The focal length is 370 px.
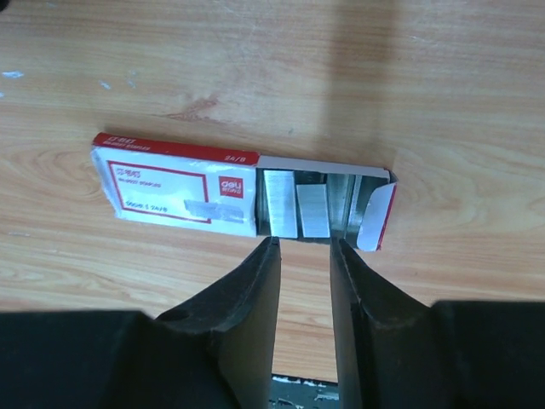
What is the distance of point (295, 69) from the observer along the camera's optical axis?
4.99 inches

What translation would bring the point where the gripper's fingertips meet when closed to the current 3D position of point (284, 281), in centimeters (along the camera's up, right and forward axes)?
(-2.5, 0.0, 5.1)

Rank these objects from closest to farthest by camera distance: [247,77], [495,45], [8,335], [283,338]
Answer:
[8,335], [495,45], [247,77], [283,338]

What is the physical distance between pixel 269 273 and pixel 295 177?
4.5 cm

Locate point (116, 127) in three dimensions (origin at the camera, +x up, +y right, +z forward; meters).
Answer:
(0.032, -0.065, 0.158)

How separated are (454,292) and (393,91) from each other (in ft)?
0.375

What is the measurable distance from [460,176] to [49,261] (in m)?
0.230

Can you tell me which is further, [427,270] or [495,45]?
[427,270]

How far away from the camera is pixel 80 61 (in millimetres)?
142

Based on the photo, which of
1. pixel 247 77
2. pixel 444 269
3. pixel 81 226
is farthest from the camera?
pixel 81 226

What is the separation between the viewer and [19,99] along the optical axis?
15.8cm

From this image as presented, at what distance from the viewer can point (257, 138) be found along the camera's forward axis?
147 mm

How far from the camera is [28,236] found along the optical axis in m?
0.217

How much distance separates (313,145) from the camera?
14.4 centimetres

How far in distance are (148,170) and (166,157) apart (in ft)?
0.038

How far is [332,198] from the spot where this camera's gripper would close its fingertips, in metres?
0.026

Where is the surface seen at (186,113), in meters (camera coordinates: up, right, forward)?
(0.036, -0.034, 0.147)

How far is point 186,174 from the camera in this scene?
151 millimetres

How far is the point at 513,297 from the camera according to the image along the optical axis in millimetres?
175

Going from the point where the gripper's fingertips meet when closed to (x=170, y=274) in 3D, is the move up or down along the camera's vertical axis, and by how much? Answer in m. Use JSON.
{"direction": "down", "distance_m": 0.023}

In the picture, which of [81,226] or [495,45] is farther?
[81,226]

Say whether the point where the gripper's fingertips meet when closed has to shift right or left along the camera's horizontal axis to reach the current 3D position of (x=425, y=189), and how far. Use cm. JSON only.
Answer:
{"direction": "right", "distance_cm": 5.6}

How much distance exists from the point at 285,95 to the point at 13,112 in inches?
4.66

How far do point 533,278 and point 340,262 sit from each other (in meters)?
0.119

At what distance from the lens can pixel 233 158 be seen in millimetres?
147

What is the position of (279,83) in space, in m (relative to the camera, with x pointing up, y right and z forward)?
(0.044, 0.003, 0.131)
